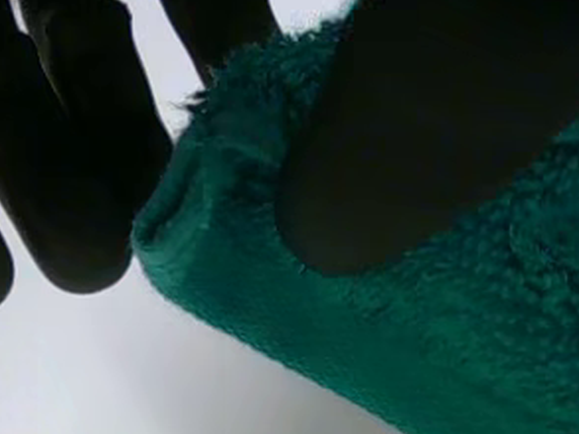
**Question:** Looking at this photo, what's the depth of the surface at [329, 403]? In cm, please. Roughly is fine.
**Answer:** Around 25 cm.

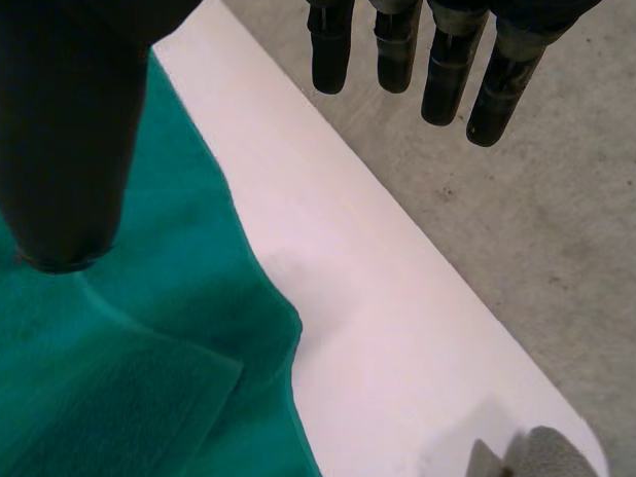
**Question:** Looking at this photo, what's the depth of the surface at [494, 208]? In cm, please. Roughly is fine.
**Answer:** Around 63 cm.

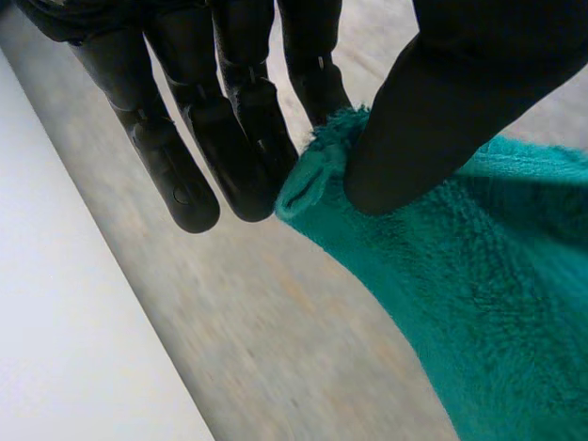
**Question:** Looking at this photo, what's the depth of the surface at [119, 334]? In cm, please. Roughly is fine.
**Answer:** Around 56 cm.

